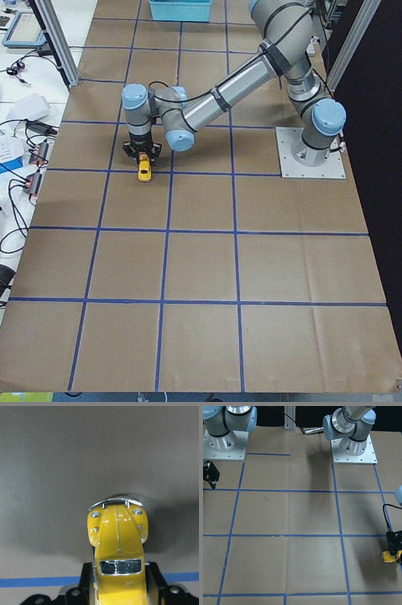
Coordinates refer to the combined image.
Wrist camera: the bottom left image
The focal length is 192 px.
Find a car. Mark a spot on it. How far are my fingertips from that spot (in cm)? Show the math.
Where the fingertips would meet: pixel (118, 575), depth ≈ 16.0 cm
Car: pixel (118, 543), depth ≈ 13.5 cm
Ahead = object depth - fingertip depth = 13.5 - 16.0 = -2.5 cm
Right of the fingertips ≈ -0.2 cm
Down from the fingertips ≈ -3.1 cm
Total distance = sqrt(ahead^2 + right^2 + down^2) = sqrt((-2.5)^2 + (-0.2)^2 + (-3.1)^2) = 4.0 cm
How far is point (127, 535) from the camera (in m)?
0.136
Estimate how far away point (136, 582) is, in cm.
12.9
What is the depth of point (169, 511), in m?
0.169
